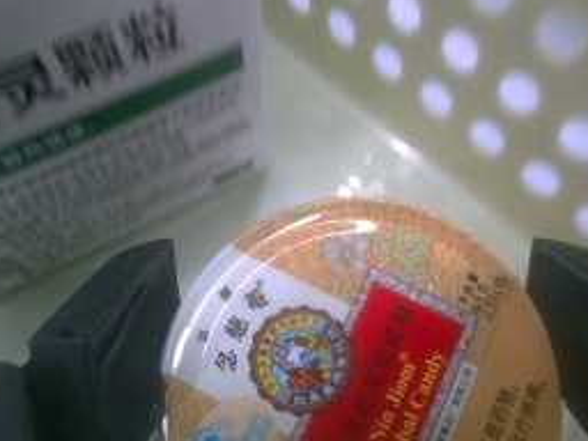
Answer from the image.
Checking pixel column 435, row 246 against pixel column 573, row 194, the one with less depth is pixel column 435, row 246.
Going straight from the white medicine box at pixel column 35, row 113 to pixel column 435, row 246 covers 0.064 m.
The white medicine box at pixel column 35, row 113 appears at a camera distance of 0.076 m.
The camera sees pixel column 357, row 308 at a depth of 0.076 m.
The distance from the camera to the round candy tin at pixel column 357, row 364 is 0.075 m.
